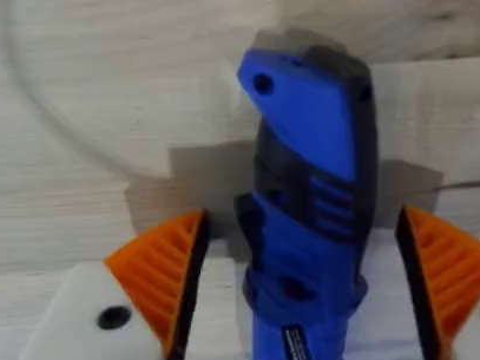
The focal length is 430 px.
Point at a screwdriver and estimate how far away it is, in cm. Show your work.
Pixel: (307, 213)
Opposite edges: (237, 220), (372, 222)
Size in the image = √((372 - 237)² + (222 - 220)²) = 135 px
Real size ≈ 5.3 cm
Depth = focal length · real size / size in the image = 430 · 5.3 / 135 = 16.9 cm
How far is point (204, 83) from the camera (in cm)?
16.4
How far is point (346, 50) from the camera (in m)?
0.160
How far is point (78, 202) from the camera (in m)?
0.191
